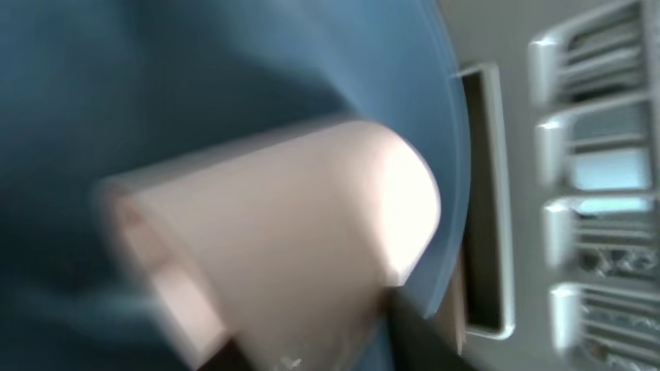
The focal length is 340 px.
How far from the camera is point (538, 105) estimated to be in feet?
0.531

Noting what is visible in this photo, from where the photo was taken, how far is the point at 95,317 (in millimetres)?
109

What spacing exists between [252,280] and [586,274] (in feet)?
0.512

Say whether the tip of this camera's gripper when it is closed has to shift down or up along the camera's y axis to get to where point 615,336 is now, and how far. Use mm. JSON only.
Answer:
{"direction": "down", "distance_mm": 31}

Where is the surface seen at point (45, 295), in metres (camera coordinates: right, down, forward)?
(-0.089, 0.034, 0.103)

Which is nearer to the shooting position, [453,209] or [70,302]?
[70,302]

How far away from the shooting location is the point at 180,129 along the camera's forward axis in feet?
0.418

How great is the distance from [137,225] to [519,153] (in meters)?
0.174

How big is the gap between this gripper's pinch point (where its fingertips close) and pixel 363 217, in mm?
26

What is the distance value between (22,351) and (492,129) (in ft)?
0.683

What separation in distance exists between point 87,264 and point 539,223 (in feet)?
0.623

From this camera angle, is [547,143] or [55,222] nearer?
[55,222]

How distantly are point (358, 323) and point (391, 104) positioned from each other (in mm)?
101

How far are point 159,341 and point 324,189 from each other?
0.274 ft

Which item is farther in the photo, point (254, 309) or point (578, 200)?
point (578, 200)

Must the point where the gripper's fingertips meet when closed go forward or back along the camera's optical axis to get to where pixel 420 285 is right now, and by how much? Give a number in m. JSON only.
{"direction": "forward", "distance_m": 0.032}

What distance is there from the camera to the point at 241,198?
3.29 inches

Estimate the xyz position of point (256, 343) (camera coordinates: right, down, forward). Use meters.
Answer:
(-0.015, 0.031, 0.066)

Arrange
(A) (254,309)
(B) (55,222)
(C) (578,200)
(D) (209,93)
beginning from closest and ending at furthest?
(A) (254,309) < (B) (55,222) < (D) (209,93) < (C) (578,200)

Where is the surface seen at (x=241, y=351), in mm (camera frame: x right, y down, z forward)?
(-17, 30, 61)

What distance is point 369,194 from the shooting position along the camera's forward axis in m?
0.102

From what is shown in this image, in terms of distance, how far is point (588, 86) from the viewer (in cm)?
15.0

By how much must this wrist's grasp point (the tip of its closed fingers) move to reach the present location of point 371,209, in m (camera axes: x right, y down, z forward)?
(0.013, -0.027, 0.005)

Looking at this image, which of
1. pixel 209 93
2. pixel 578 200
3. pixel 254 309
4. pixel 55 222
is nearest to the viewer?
pixel 254 309

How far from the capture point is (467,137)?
0.190m

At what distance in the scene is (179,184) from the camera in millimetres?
84

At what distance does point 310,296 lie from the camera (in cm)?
7.9
